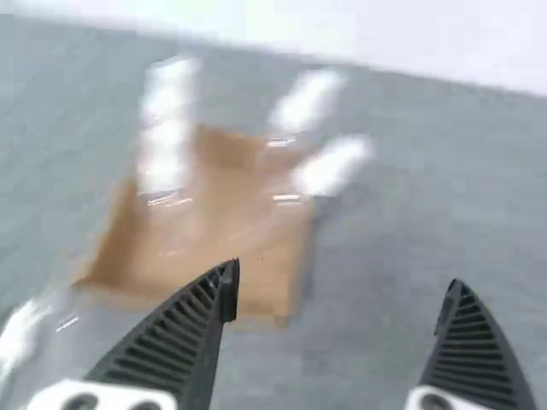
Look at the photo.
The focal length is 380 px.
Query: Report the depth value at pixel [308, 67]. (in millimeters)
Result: About 540 millimetres from the camera.
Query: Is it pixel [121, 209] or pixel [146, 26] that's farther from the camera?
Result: Pixel [146, 26] is further.
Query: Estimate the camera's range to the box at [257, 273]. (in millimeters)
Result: 373 millimetres from the camera.
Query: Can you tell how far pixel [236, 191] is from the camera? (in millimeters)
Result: Approximately 422 millimetres.
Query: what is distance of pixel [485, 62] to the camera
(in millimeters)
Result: Depth: 548 millimetres.
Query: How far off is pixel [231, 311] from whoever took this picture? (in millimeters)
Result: I'd estimate 121 millimetres.
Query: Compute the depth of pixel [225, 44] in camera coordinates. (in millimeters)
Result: It's 549 millimetres away.
